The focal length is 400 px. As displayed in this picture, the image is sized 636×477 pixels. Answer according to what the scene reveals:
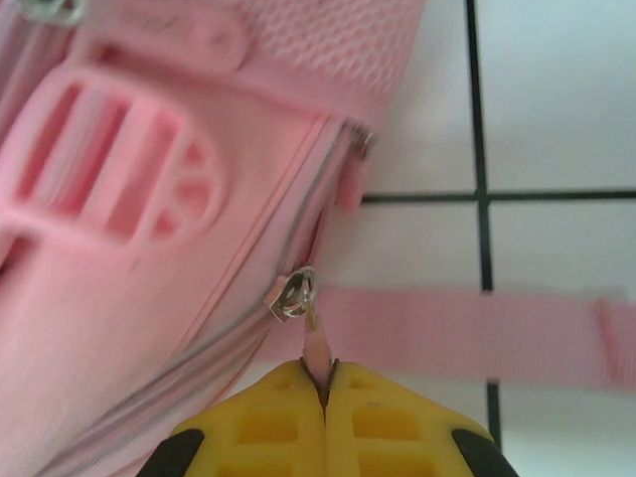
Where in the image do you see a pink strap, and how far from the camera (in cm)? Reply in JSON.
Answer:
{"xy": [479, 333], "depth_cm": 12.5}

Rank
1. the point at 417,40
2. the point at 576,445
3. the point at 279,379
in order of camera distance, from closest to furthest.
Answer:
the point at 279,379 < the point at 576,445 < the point at 417,40

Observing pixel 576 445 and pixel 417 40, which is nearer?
pixel 576 445

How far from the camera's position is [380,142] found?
140mm

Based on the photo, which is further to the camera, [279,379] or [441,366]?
[441,366]

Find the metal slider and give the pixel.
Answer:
[295,294]

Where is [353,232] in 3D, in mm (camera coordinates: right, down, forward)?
(12, -2, 136)

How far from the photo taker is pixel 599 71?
13.5 centimetres

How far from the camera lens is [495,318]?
125 millimetres

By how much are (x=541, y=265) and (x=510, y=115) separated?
52mm

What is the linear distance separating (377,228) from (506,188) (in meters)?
0.04

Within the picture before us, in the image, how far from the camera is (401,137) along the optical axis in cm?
14.0

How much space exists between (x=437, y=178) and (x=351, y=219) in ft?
0.11

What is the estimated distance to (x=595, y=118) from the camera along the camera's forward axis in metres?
0.13

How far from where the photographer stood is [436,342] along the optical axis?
0.414 ft

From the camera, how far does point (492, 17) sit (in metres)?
0.14

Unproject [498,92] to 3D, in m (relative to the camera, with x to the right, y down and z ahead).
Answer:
(0.063, -0.051, 0.138)

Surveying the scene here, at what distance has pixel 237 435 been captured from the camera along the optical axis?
6.7 cm

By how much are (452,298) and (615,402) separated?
55mm
